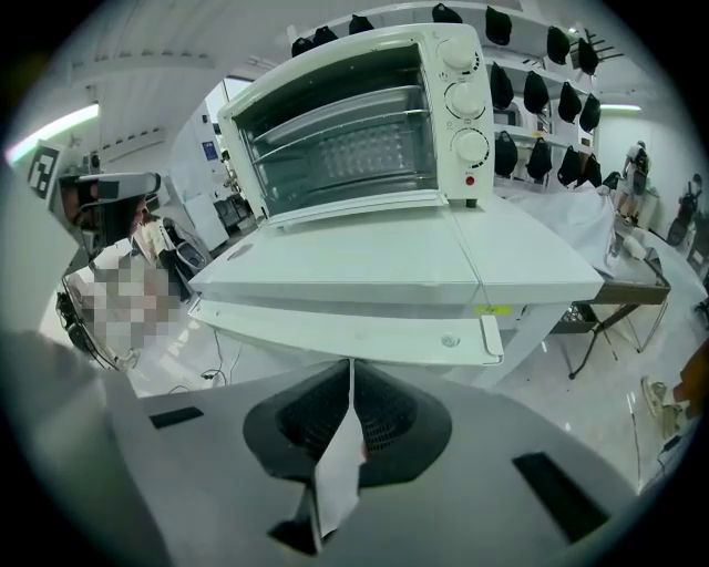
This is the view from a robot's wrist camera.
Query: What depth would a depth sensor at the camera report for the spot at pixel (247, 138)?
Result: 9.0 inches
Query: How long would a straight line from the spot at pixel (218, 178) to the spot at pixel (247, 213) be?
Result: 41.6 inches
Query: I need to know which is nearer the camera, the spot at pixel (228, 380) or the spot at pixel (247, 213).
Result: the spot at pixel (228, 380)
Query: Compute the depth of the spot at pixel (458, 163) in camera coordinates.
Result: 6.8 inches
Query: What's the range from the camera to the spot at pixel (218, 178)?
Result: 109.5 inches
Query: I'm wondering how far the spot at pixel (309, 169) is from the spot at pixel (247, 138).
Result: 8.3 inches
